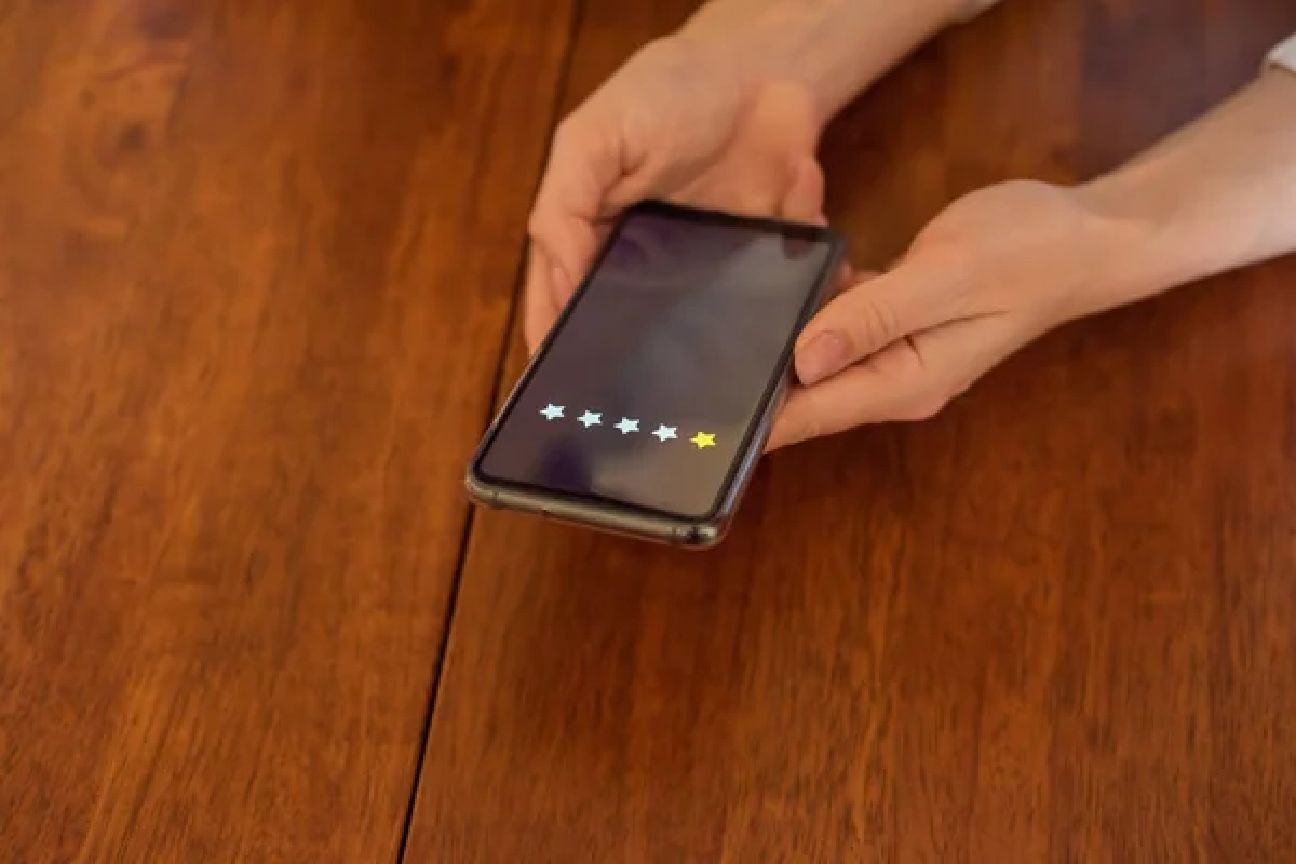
Can you tell whether the smartphone is broader than 120 mm?
nope

What's the distance from my viewpoint to the smartphone, in millimeters?
The camera is 655 mm from the smartphone.

